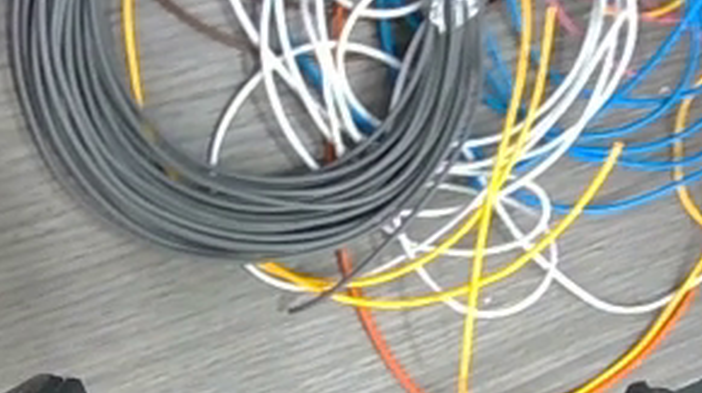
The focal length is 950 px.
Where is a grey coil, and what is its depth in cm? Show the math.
Pixel: (160, 191)
Endpoints: (10, 9), (476, 9)
Size in pixels = 476 - 10 = 466 px
Physical size ≈ 11.5 cm
Depth = focal length · physical size / size in pixels = 950 · 11.5 / 466 = 23.4 cm
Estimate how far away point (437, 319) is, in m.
0.291
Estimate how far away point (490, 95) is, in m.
0.281
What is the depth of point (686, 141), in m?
0.319
